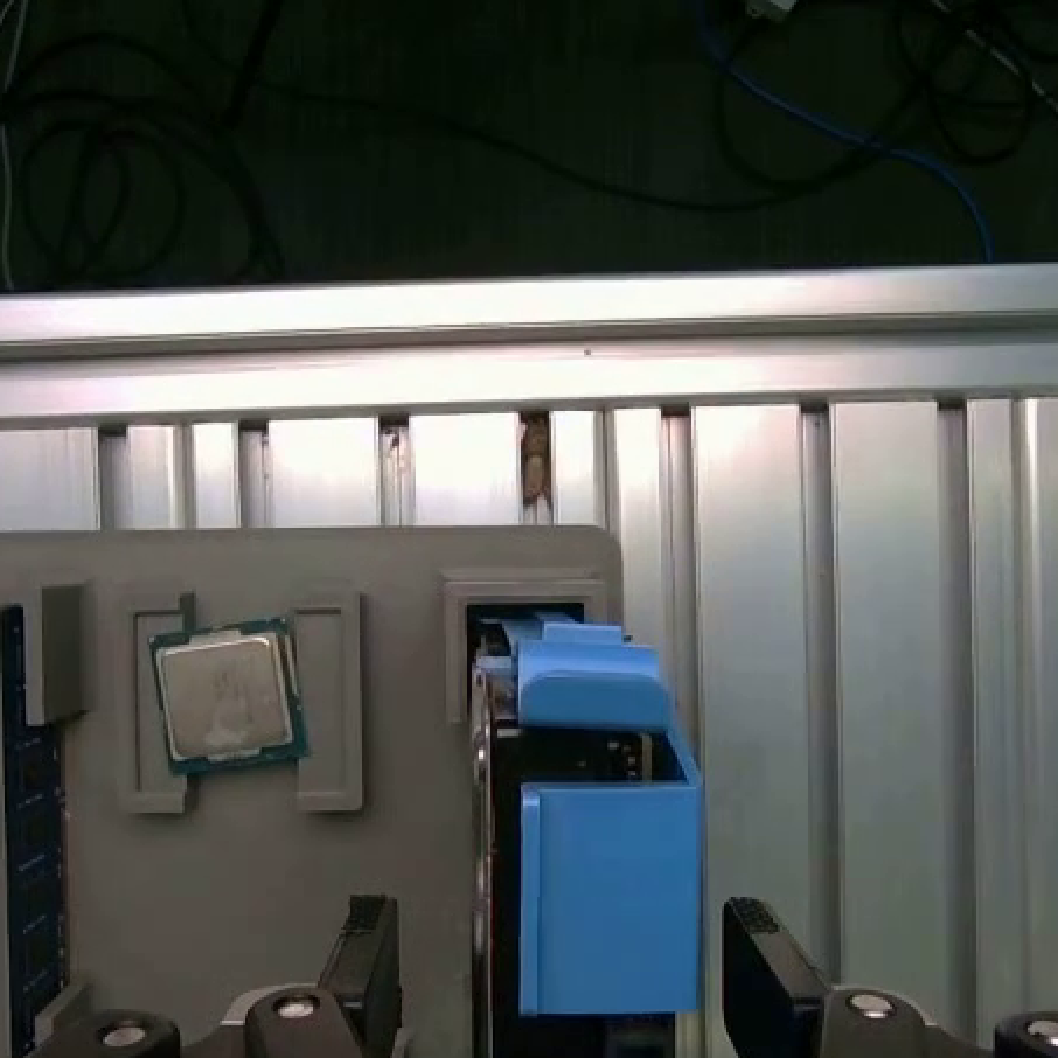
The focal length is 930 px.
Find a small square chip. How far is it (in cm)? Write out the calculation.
Position in the image: (225, 678)
Edge pixels: (218, 626), (239, 764)
Size in pixels = sqrt((239 - 218)**2 + (764 - 626)**2) = 140 px
True size ~ 3.7 cm
Depth = focal length * true size / size in pixels = 930 * 3.7 / 140 = 24.6 cm
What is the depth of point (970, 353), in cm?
26.4
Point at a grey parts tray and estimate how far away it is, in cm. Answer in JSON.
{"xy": [211, 881], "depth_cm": 25.6}
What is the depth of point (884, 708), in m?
0.266
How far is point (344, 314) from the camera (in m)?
0.261
